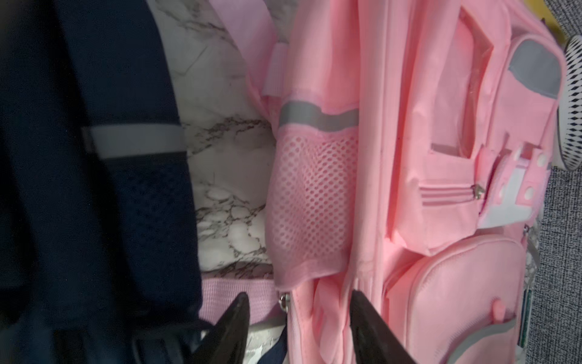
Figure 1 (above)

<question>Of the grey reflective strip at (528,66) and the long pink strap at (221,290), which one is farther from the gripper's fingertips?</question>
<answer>The grey reflective strip.</answer>
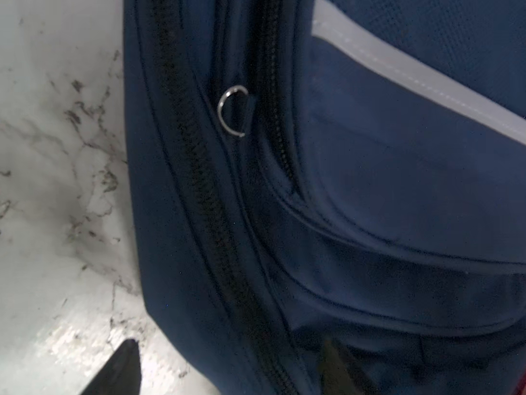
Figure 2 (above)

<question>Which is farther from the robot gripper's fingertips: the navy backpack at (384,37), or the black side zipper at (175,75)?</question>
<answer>The navy backpack.</answer>
